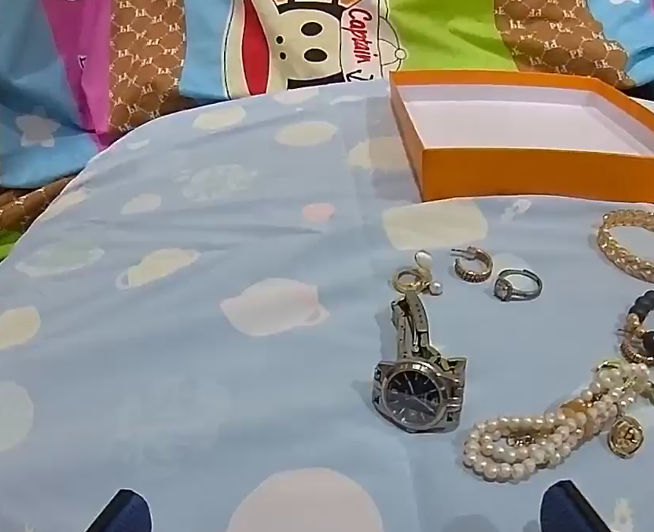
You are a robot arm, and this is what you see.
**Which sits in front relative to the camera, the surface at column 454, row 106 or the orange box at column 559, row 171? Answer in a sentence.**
Between the surface at column 454, row 106 and the orange box at column 559, row 171, the one that comes first in depth is the orange box at column 559, row 171.

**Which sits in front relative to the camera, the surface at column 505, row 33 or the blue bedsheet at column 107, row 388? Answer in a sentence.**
Between the surface at column 505, row 33 and the blue bedsheet at column 107, row 388, the one that comes first in depth is the blue bedsheet at column 107, row 388.

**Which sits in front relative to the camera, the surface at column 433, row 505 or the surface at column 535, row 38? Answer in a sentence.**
Between the surface at column 433, row 505 and the surface at column 535, row 38, the one that comes first in depth is the surface at column 433, row 505.

